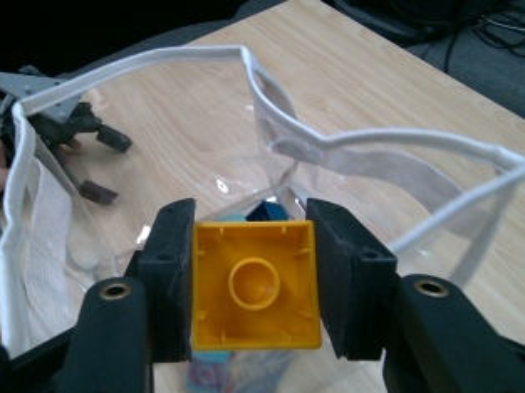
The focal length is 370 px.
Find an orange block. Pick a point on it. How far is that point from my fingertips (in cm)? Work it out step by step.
Where the fingertips would meet: pixel (247, 229), depth ≈ 11.2 cm
Orange block: pixel (255, 288), depth ≈ 9.4 cm
Forward = object depth - fingertip depth = 9.4 - 11.2 = -1.8 cm
Right of the fingertips ≈ 0.1 cm
Down from the fingertips ≈ 1.4 cm
Straight-line distance = √(forward² + right² + down²) = √((-1.8)² + 0.1² + 1.4²) = 2.3 cm
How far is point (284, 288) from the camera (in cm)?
9.4
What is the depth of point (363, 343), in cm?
7.8
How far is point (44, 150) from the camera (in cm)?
23.4
